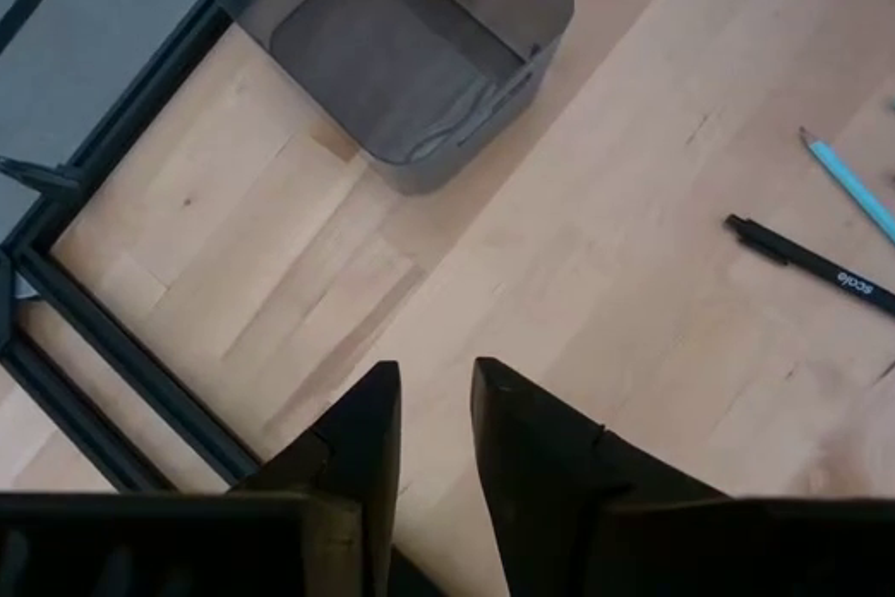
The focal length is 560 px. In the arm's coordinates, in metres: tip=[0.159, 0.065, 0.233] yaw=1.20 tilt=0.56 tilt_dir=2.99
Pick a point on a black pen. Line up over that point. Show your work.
Black pen: at (758, 237)
Going straight down, the gripper lands at: (444, 400)
Offset right in the picture ≈ 0.187 m
Offset up in the picture ≈ 0.092 m
Picture right, in the arm's axes = (cos(yaw), sin(yaw)) = (cos(1.20), sin(1.20)) = (0.362, 0.932)
Picture up, in the arm's axes = (-sin(yaw), cos(yaw)) = (-0.932, 0.362)
Move = offset right × picture right + offset up × picture up = 0.187 × (0.362, 0.932) + 0.092 × (-0.932, 0.362) = (-0.018, 0.208) m
New position = tip + move = (0.159, 0.065) + (-0.018, 0.208) = (0.141, 0.273) m
Distance to move = √((-0.018)² + 0.208²) = 0.209 m
Lined up already (within 0.02 m)? 0.209 ≥ 0.02, so no
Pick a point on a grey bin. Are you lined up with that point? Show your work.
Grey bin: at (415, 55)
Going straight down, the gripper lands at: (444, 400)
Offset right in the picture ≈ -0.012 m
Offset up in the picture ≈ 0.236 m
Picture right, in the arm's axes = (cos(yaw), sin(yaw)) = (cos(1.20), sin(1.20)) = (0.362, 0.932)
Picture up, in the arm's axes = (-sin(yaw), cos(yaw)) = (-0.932, 0.362)
Move = offset right × picture right + offset up × picture up = -0.012 × (0.362, 0.932) + 0.236 × (-0.932, 0.362) = (-0.224, 0.074) m
New position = tip + move = (0.159, 0.065) + (-0.224, 0.074) = (-0.065, 0.139) m
Distance to move = √((-0.224)² + 0.074²) = 0.236 m
Lined up (within 0.02 m)? 0.236 ≥ 0.02, so no
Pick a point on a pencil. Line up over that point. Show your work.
Pencil: at (866, 199)
Going straight down, the gripper lands at: (444, 400)
Offset right in the picture ≈ 0.247 m
Offset up in the picture ≈ 0.112 m
Picture right, in the arm's axes = (cos(yaw), sin(yaw)) = (cos(1.20), sin(1.20)) = (0.362, 0.932)
Picture up, in the arm's axes = (-sin(yaw), cos(yaw)) = (-0.932, 0.362)
Move = offset right × picture right + offset up × picture up = 0.247 × (0.362, 0.932) + 0.112 × (-0.932, 0.362) = (-0.015, 0.271) m
New position = tip + move = (0.159, 0.065) + (-0.015, 0.271) = (0.144, 0.336) m
Distance to move = √((-0.015)² + 0.271²) = 0.271 m
Lined up already (within 0.02 m)? 0.271 ≥ 0.02, so no
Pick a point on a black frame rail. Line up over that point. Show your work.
Black frame rail: at (19, 273)
Going straight down, the gripper lands at: (444, 400)
Offset right in the picture ≈ -0.298 m
Offset up in the picture ≈ 0.089 m
Picture right, in the arm's axes = (cos(yaw), sin(yaw)) = (cos(1.20), sin(1.20)) = (0.362, 0.932)
Picture up, in the arm's axes = (-sin(yaw), cos(yaw)) = (-0.932, 0.362)
Move = offset right × picture right + offset up × picture up = -0.298 × (0.362, 0.932) + 0.089 × (-0.932, 0.362) = (-0.191, -0.246) m
New position = tip + move = (0.159, 0.065) + (-0.191, -0.246) = (-0.032, -0.181) m
Distance to move = √((-0.191)² + (-0.246)²) = 0.311 m
Lined up already (within 0.02 m)? 0.311 ≥ 0.02, so no
